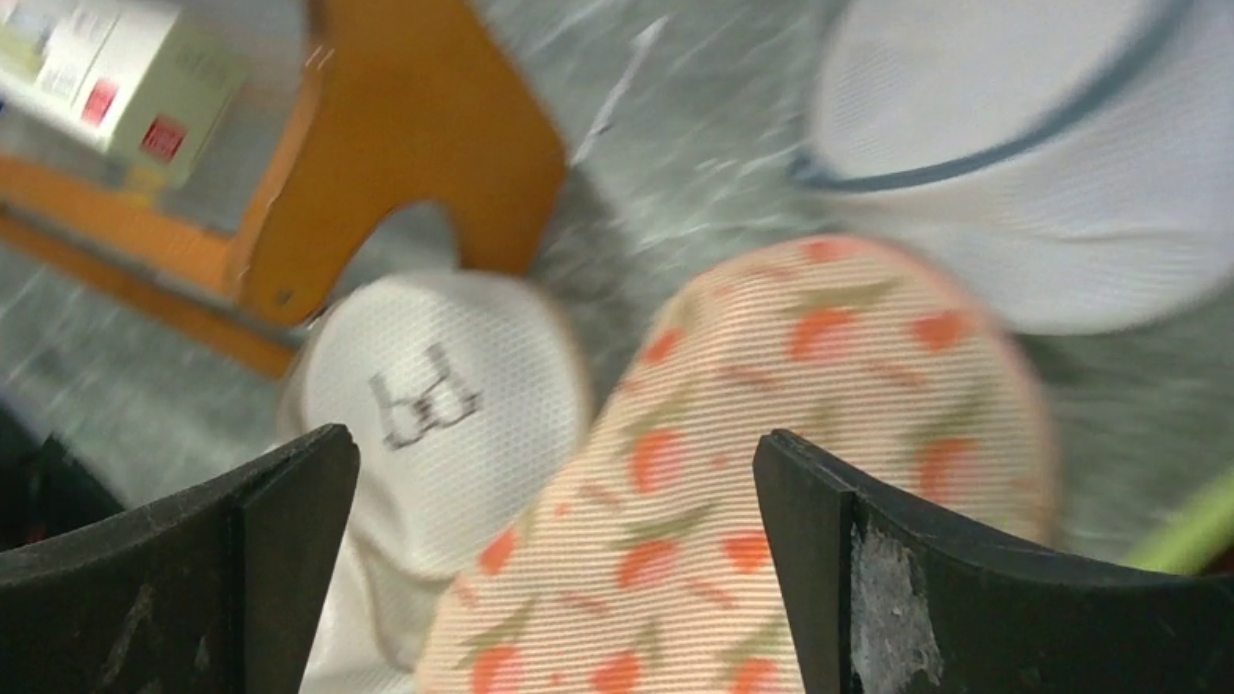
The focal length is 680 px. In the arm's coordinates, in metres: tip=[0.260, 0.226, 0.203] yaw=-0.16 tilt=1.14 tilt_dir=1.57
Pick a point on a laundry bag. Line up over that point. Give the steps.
Laundry bag: at (1019, 137)
Spot straight below the gripper: (679, 482)
Gap right in the image ≈ 0.127 m
Gap up in the image ≈ 0.110 m
Image right, in the arm's axes = (cos(yaw), sin(yaw)) = (cos(-0.16), sin(-0.16)) = (0.987, -0.159)
Image up, in the arm's axes = (-sin(yaw), cos(yaw)) = (0.159, 0.987)
Move = gap right · image right + gap up · image up = 0.127 · (0.987, -0.159) + 0.110 · (0.159, 0.987) = (0.143, 0.088) m
Target = tip + move = (0.260, 0.226) + (0.143, 0.088) = (0.403, 0.314) m
Distance to move = √(0.143² + 0.088²) = 0.168 m
Already lined up (within 0.02 m)? 0.168 ≥ 0.02, so no
